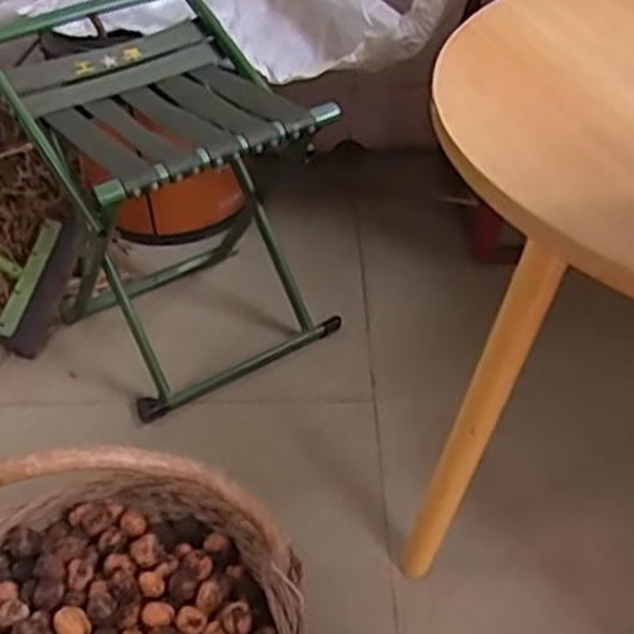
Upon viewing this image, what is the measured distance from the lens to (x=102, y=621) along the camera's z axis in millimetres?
767

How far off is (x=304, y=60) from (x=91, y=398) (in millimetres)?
663

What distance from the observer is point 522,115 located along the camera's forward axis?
0.51 metres

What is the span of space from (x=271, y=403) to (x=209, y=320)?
0.22 m

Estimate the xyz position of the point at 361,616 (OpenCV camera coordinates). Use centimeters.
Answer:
(5.0, 34.9, 92.3)

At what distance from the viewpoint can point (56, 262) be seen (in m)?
1.46

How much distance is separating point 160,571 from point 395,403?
51.3 centimetres

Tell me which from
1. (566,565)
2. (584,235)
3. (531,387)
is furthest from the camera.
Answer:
(531,387)

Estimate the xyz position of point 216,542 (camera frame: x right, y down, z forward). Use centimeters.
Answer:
(-11.1, 24.6, 85.2)

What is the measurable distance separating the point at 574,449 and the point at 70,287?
0.90 metres

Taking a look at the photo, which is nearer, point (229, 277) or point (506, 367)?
point (506, 367)

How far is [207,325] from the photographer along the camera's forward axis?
135.9 centimetres

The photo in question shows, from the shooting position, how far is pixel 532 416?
110.1cm

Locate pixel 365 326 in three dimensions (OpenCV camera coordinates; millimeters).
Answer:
(76, 19, 1353)

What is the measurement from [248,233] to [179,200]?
0.582 ft

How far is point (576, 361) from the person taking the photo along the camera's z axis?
1.14 metres

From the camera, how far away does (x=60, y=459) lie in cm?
61.9

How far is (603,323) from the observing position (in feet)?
3.80

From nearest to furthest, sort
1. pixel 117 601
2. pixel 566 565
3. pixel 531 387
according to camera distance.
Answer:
pixel 117 601 < pixel 566 565 < pixel 531 387

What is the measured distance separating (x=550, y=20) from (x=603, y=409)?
0.65 metres

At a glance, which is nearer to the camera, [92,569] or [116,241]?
[92,569]

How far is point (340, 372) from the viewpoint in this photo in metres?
1.27

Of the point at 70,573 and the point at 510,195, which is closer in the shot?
the point at 510,195
